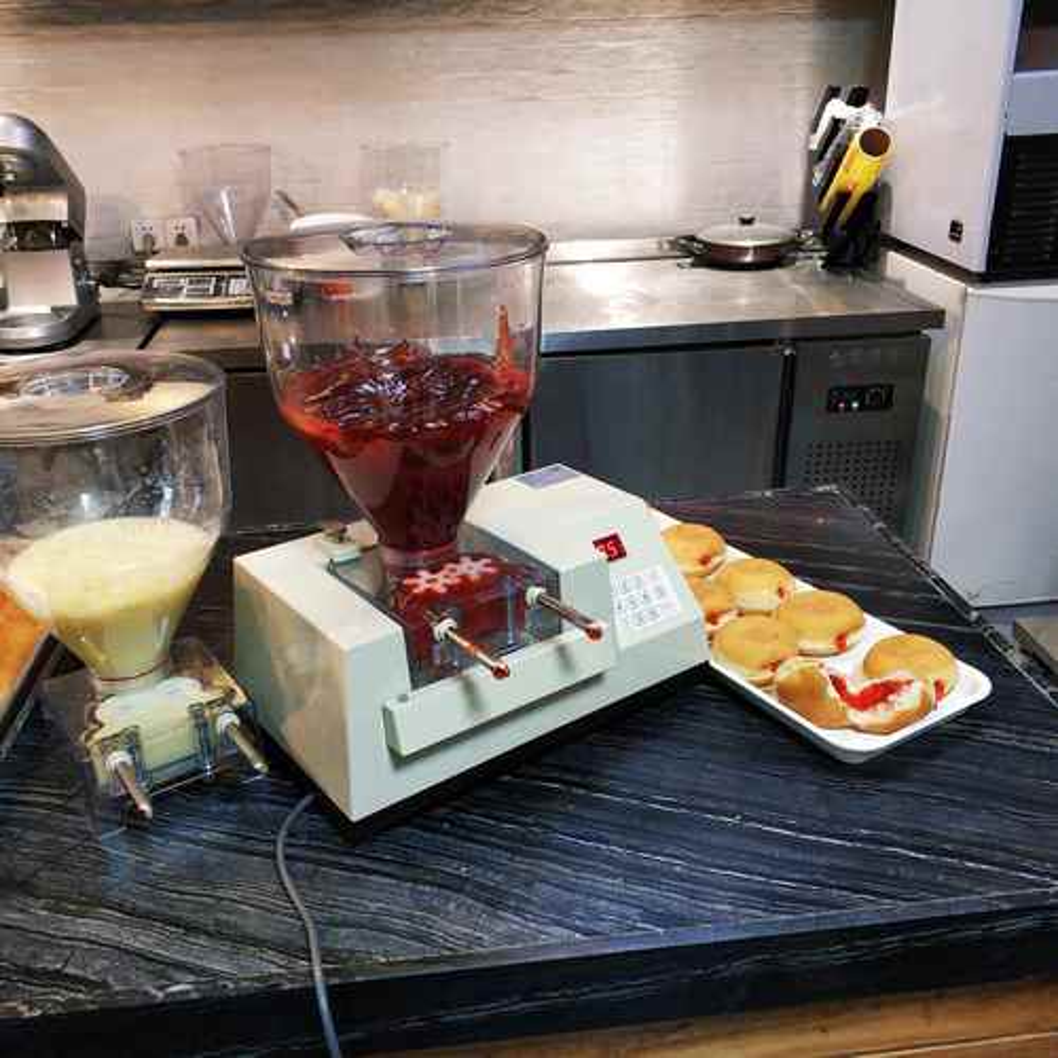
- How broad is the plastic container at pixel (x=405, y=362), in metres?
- Approximately 0.26 m
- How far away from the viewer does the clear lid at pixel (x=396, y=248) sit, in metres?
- Approximately 1.72 m
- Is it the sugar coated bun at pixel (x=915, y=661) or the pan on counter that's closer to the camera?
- The sugar coated bun
